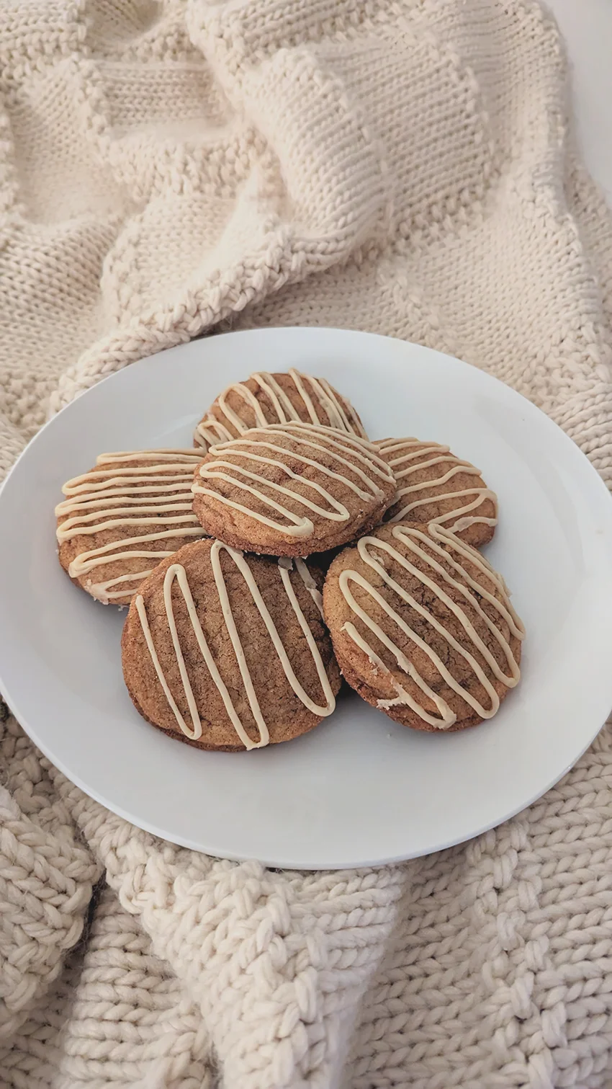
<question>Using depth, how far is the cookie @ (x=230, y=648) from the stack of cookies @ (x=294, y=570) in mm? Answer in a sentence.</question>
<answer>It comes to 40 millimetres.</answer>
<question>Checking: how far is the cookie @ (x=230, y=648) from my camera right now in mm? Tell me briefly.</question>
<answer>Approximately 355 millimetres.</answer>
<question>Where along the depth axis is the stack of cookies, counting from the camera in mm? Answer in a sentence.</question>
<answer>It's roughly 377 millimetres from the lens.</answer>
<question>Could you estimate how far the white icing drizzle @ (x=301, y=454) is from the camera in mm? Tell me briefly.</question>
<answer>Close to 377 millimetres.</answer>
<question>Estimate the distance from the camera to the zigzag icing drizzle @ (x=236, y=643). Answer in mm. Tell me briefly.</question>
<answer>354 millimetres, roughly.</answer>
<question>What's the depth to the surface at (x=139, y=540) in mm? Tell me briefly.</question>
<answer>382 millimetres or so.</answer>
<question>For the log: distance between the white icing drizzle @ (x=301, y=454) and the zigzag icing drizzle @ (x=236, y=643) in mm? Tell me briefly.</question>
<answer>Close to 74 millimetres.</answer>
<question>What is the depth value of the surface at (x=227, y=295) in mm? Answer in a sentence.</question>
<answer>Its depth is about 442 millimetres.</answer>
